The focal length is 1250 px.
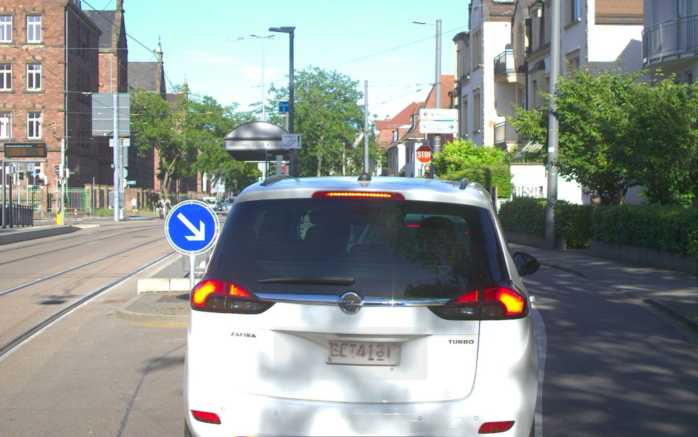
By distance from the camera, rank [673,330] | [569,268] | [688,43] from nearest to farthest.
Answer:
[673,330] < [569,268] < [688,43]

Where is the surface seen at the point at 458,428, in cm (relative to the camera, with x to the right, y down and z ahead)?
(52, 98, 576)

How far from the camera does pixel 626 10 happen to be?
163 feet

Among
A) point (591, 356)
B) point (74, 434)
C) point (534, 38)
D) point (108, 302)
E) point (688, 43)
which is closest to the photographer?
point (74, 434)

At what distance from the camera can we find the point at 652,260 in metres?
27.0

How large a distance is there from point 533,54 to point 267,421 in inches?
2430

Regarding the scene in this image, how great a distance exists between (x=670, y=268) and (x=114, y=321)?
13.9 m

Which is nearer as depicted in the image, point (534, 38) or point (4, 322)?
point (4, 322)

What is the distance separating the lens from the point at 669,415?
9147 mm

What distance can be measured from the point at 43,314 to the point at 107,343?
3.51 metres

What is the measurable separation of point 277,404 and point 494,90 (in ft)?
205

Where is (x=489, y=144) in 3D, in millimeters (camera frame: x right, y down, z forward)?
(7870, -3793, 68822)

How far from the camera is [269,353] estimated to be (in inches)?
232

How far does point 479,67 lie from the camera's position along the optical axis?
7400 cm

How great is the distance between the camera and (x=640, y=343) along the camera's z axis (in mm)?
13649

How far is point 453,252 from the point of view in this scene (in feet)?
19.3

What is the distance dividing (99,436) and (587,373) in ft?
16.9

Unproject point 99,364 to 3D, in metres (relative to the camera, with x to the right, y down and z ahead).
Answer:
(-2.25, 1.36, 11.34)

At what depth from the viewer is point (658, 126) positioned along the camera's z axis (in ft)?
95.4

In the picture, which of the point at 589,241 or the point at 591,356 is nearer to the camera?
the point at 591,356

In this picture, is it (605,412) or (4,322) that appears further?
(4,322)

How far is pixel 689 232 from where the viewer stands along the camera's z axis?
24467 mm

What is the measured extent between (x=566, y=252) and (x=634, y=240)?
4.12 metres
